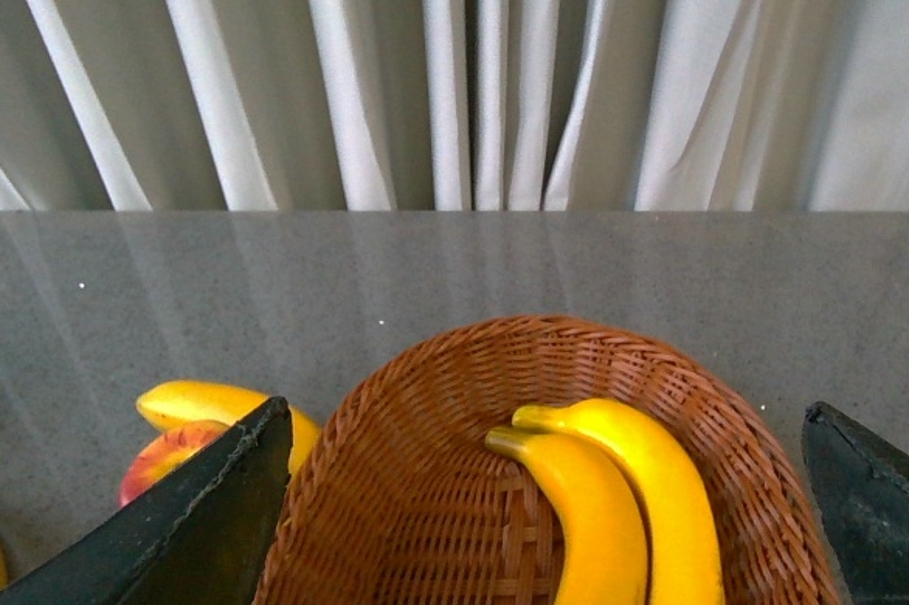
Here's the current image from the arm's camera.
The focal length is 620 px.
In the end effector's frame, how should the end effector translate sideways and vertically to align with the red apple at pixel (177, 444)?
left 188 millimetres, down 183 millimetres

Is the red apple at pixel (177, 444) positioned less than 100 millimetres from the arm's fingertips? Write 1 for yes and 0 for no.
0

